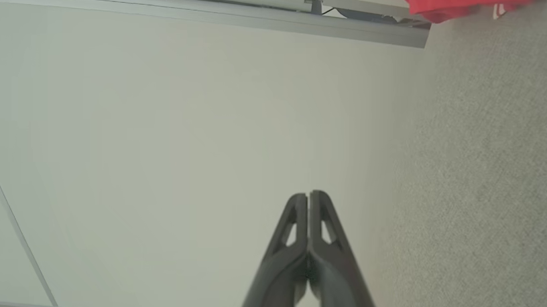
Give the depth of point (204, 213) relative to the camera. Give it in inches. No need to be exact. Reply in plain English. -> From the viewpoint of this photo, point (204, 213) is 35 inches away.
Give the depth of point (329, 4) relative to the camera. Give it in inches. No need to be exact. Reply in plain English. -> From the viewpoint of this photo, point (329, 4) is 24 inches away.
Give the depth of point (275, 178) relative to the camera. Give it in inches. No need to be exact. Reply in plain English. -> From the viewpoint of this photo, point (275, 178) is 33 inches away.
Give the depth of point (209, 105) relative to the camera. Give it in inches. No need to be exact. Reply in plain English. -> From the viewpoint of this photo, point (209, 105) is 29 inches away.
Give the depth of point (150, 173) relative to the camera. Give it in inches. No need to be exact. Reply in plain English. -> From the viewpoint of this photo, point (150, 173) is 33 inches away.
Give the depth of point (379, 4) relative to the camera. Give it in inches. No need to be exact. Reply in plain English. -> From the viewpoint of this photo, point (379, 4) is 24 inches away.
